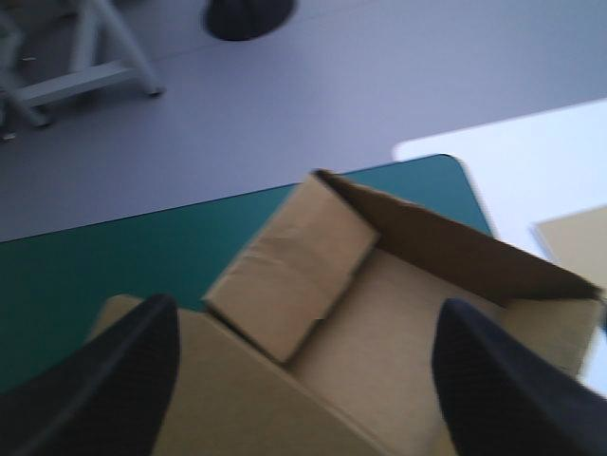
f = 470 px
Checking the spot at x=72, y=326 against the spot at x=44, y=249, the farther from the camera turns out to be the spot at x=44, y=249.
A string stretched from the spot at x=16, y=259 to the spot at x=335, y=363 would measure 0.503 m.
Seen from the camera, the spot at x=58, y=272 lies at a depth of 0.657 m.
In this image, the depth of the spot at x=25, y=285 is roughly 0.657 m.
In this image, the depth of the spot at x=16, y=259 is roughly 0.691 m.
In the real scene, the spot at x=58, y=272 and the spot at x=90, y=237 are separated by 0.063 m, point to point.
